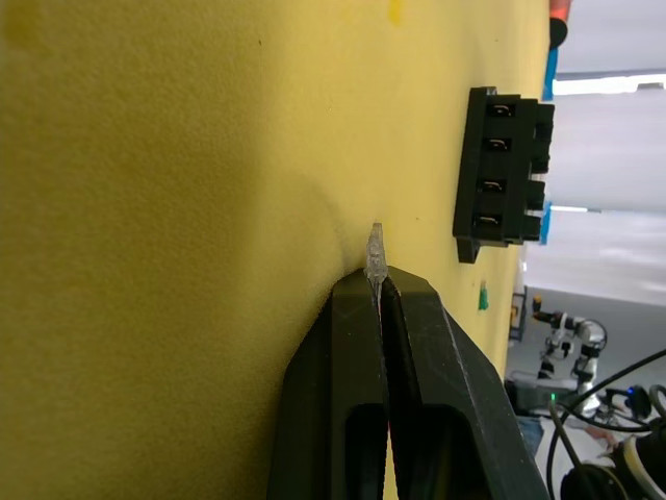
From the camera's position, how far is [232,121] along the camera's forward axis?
0.208ft

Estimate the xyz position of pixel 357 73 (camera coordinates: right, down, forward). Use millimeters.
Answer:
(5, -38, 91)

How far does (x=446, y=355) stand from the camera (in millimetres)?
62

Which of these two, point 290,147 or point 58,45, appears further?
point 290,147

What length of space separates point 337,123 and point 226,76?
30mm

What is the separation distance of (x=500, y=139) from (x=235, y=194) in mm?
162

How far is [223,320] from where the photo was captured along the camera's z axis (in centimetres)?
6.4

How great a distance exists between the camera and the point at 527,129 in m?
0.19

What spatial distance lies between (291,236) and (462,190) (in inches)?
5.46

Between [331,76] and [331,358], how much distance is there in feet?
0.18

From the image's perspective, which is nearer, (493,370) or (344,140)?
(493,370)

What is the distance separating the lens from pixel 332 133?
0.09 m

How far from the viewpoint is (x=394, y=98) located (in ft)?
0.36

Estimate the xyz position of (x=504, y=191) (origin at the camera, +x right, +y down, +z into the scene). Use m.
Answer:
(0.079, -0.024, 0.189)

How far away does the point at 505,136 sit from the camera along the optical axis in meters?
0.19

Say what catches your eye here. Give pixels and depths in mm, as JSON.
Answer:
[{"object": "tiny pale grey fuse", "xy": [375, 251], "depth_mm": 90}]

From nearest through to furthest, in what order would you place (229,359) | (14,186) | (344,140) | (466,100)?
(14,186), (229,359), (344,140), (466,100)

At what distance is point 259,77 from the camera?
0.07 m
